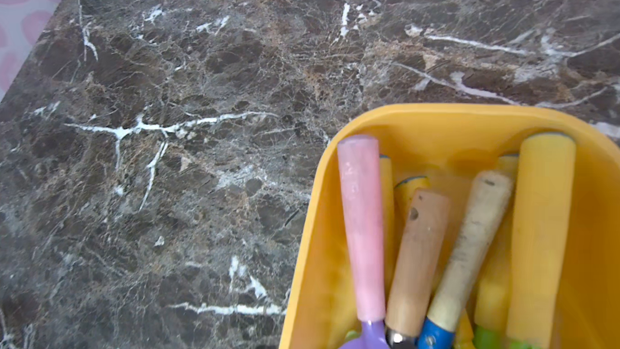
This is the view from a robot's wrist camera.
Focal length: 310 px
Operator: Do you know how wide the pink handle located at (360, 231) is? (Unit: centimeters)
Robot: 2.2 centimeters
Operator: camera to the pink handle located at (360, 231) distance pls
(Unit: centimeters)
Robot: 17.9 centimeters
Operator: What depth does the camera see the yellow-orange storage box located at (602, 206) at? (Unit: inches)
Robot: 6.3 inches
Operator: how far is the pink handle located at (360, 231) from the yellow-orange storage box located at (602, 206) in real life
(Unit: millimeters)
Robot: 127 millimeters
